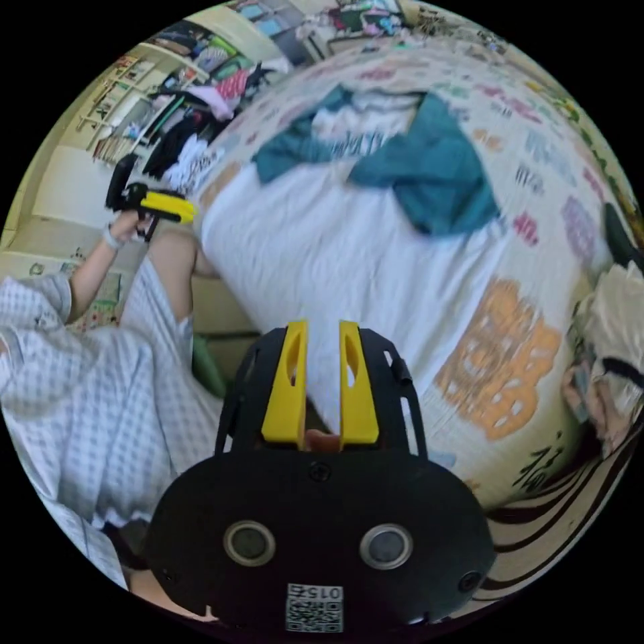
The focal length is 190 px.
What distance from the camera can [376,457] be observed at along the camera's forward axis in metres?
0.047

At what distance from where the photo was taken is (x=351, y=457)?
48 millimetres
